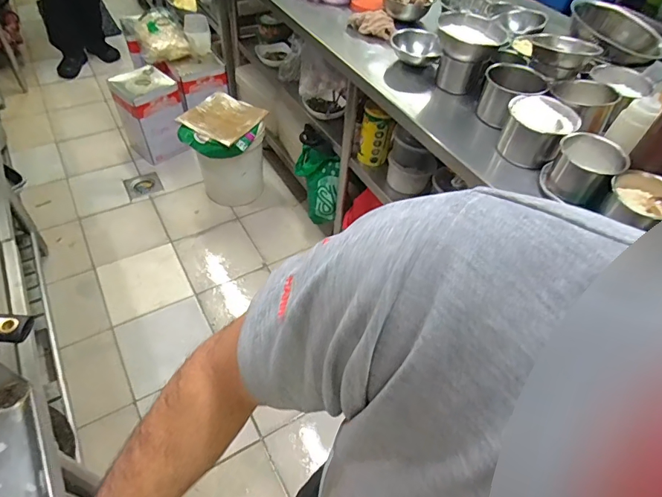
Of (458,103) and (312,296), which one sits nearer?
(312,296)

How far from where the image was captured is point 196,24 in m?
1.981

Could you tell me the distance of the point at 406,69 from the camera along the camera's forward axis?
1133 millimetres

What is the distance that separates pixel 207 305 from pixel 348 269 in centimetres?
147.4

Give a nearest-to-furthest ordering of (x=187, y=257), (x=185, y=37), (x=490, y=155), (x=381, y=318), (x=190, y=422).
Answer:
(x=381, y=318) < (x=190, y=422) < (x=490, y=155) < (x=187, y=257) < (x=185, y=37)

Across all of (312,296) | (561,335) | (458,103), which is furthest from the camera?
(458,103)

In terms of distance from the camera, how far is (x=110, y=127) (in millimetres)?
2196

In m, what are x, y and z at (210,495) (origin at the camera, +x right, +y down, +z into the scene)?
(-0.334, 0.681, 1.154)

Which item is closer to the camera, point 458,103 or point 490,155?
point 490,155

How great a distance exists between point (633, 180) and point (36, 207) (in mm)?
1987

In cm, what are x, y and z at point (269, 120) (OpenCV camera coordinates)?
(-27.4, -56.9, 186.6)

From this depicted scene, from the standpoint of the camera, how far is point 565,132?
2.606 ft

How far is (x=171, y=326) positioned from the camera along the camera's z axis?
59.65 inches

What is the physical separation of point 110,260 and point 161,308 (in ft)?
1.061

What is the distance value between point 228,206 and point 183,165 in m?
0.347

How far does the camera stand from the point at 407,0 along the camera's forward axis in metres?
1.229

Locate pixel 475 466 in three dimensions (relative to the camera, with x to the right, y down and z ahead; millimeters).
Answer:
(58, 88, 169)

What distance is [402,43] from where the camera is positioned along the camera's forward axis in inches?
44.16

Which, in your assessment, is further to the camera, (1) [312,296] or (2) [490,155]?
(2) [490,155]

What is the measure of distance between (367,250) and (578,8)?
49.95 inches

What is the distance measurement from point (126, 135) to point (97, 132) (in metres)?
0.166

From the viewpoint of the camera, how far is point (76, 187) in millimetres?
1889

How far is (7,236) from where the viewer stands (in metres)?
1.016
